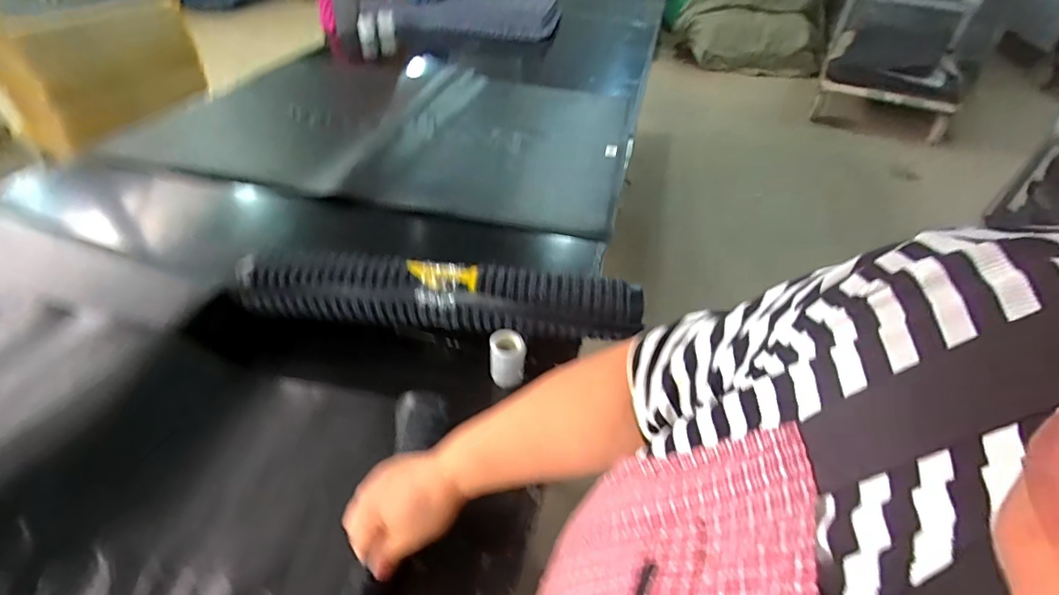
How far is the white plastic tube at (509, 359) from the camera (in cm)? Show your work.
Opposite edges: (506, 328), (509, 389)
Actual size: about 8.3 cm
Apparent size = sqrt((509 - 506)^2 + (389 - 328)^2) = 61 px
Focal length: about 480 px
Depth = focal length * actual size / apparent size = 480 * 8.3 / 61 = 65.3 cm
